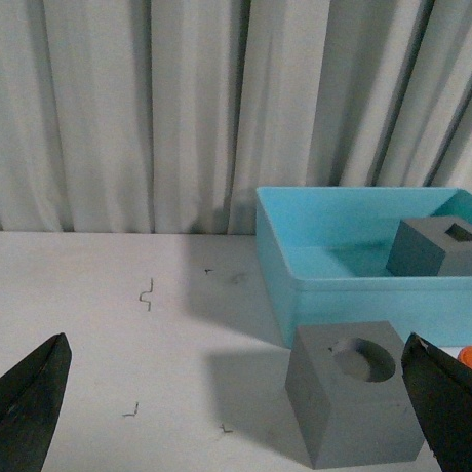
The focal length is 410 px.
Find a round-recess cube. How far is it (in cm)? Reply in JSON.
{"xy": [356, 405], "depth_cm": 30.0}
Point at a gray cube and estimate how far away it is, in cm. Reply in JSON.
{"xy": [447, 246], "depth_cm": 49.3}
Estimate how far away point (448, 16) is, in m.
0.497
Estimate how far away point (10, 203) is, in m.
0.645
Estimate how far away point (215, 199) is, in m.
0.645
